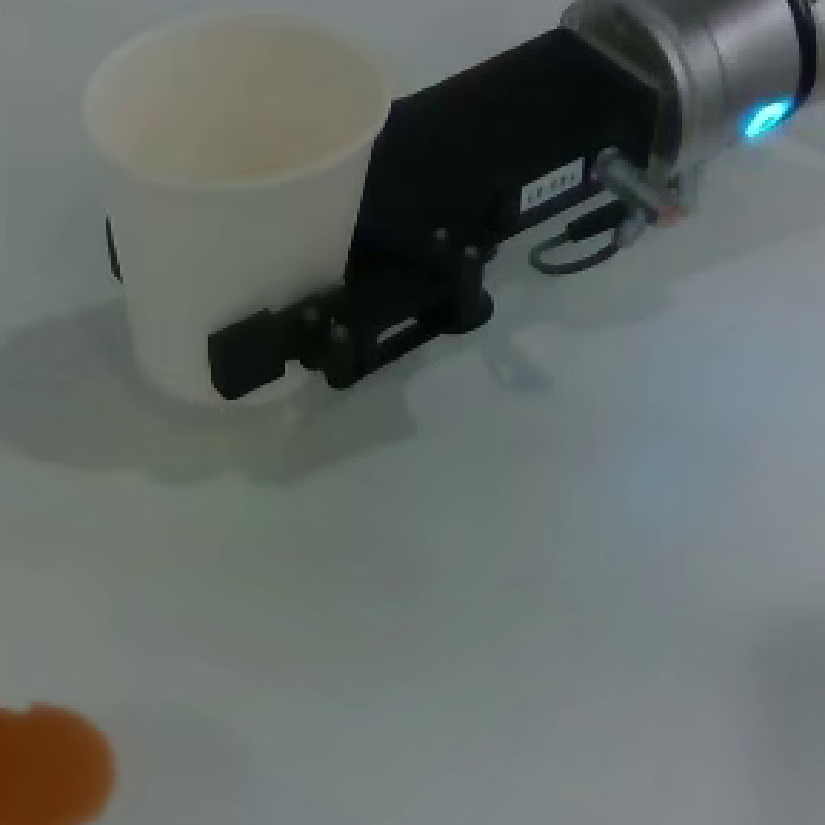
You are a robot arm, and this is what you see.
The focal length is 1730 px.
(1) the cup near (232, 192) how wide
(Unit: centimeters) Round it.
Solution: approximately 6 cm
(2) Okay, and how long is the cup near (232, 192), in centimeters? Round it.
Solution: approximately 10 cm
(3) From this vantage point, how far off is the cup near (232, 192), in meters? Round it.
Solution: approximately 0.41 m
